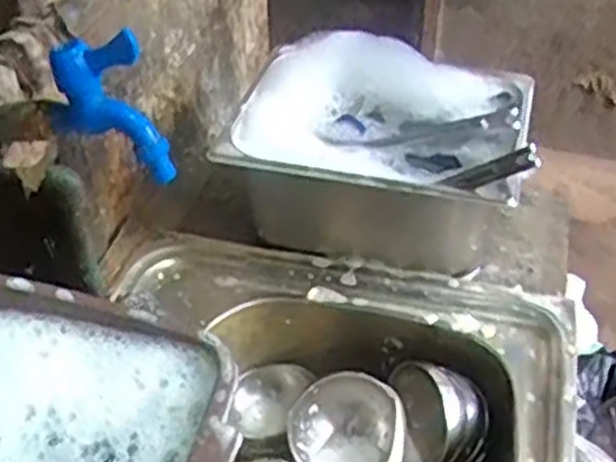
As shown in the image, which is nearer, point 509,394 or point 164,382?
point 164,382

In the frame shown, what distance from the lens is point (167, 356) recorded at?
1.963ft

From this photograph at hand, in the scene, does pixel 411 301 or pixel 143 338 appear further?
pixel 411 301

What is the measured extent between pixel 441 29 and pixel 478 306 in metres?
1.324

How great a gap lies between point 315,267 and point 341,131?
151 mm

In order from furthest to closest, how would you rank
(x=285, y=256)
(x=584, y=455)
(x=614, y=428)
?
(x=614, y=428) → (x=584, y=455) → (x=285, y=256)

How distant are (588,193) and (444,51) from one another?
52.5cm

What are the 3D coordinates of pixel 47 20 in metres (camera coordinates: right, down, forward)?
(-0.214, -0.173, 0.688)

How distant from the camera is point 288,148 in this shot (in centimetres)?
88.3

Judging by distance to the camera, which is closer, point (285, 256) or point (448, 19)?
point (285, 256)

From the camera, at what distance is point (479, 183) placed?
79.1 centimetres

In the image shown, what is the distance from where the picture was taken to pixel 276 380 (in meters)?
0.901

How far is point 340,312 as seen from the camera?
2.873 ft

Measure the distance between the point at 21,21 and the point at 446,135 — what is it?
42.8 centimetres

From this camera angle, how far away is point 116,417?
0.557 metres

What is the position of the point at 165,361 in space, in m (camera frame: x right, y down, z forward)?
(-0.103, 0.095, 0.595)

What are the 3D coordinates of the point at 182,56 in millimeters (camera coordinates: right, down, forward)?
(-153, -213, 1012)

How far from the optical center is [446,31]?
204.3cm

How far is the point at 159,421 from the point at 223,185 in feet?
1.661

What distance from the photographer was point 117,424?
0.553 metres

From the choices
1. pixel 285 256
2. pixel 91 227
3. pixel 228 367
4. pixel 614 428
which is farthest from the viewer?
pixel 614 428

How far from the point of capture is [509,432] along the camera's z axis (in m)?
0.770

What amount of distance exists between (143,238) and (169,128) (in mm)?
160
